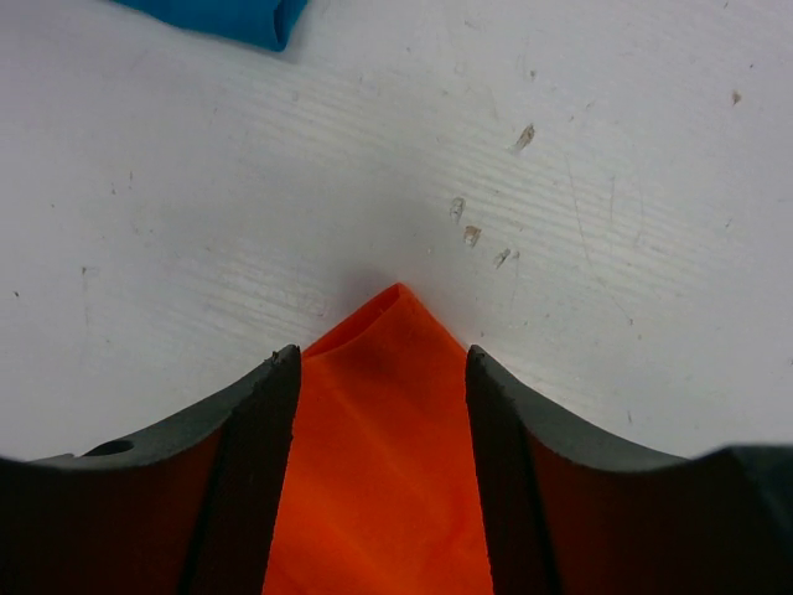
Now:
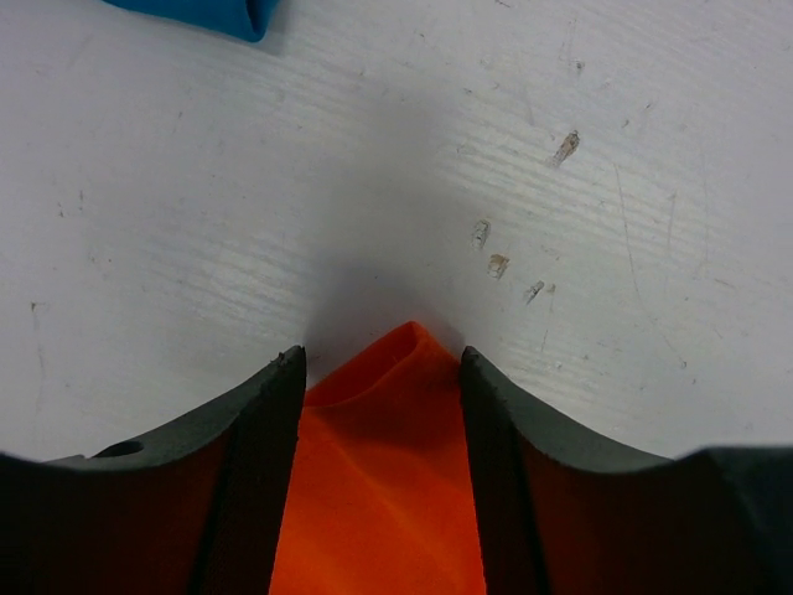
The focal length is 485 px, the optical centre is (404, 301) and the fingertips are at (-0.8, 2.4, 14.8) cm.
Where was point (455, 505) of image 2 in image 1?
[439, 445]
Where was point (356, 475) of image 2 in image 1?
[353, 421]
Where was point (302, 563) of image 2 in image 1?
[305, 506]
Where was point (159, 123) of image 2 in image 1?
[198, 117]
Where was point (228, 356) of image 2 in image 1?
[246, 315]
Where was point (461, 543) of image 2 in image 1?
[445, 482]
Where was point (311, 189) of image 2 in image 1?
[319, 170]
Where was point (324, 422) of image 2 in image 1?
[326, 370]
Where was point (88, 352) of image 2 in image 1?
[128, 312]
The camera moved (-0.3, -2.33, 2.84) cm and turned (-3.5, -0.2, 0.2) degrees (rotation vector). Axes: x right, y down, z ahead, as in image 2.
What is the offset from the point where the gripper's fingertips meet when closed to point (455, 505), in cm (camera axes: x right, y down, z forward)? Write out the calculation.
Match in image 1: (439, 445)
Lens distortion: small
Corrected for the turn = (439, 445) rotated by (3.5, 0.2, -0.2) degrees = (441, 413)
Disparity in y = 413 − 505 = -92 px
Pixels from centre = 413 − 301 = 112 px
Depth = (focal length × move down − pixels from centre × move ahead) ÷ disparity = (485 × (-2.33) − 112 × 2.84) ÷ (-92) = (-1130.05 − 318.08) ÷ (-92) = -1448.13 ÷ (-92) = 15.7 cm
Right of the camera = (x − centre x) × depth ÷ focal length = (455 − 404) × 15.7 ÷ 485 = 1.7 cm
Down from the camera = (y − centre y) × depth ÷ focal length = (505 − 301) × 15.7 ÷ 485 = 6.6 cm
Offset = (right, down, depth) − fingertips = (1.7, 6.6, 15.7) − (-0.8, 2.4, 14.8) = (2.5, 4.2, 0.9) cm
Would the fingertips close on that exact spot? no
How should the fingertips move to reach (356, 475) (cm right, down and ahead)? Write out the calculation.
Match in image 1: (353, 421)
Lens distortion: small
Corrected for the turn = (353, 421) rotated by (3.5, 0.2, -0.2) degrees = (356, 390)
Disparity in y = 390 − 475 = -85 px
Pixels from centre = 390 − 301 = 89 px
Depth = (focal length × move down − pixels from centre × move ahead) ÷ disparity = (485 × (-2.33) − 89 × 2.84) ÷ (-85) = (-1130.05 − 252.76) ÷ (-85) = -1382.81 ÷ (-85) = 16.3 cm
Right of the camera = (x − centre x) × depth ÷ focal length = (356 − 404) × 16.3 ÷ 485 = -1.6 cm
Down from the camera = (y − centre y) × depth ÷ focal length = (475 − 301) × 16.3 ÷ 485 = 5.8 cm
Offset = (right, down, depth) − fingertips = (-1.6, 5.8, 16.3) − (-0.8, 2.4, 14.8) = (-0.8, 3.4, 1.5) cm
Would the fingertips close on that exact spot? no
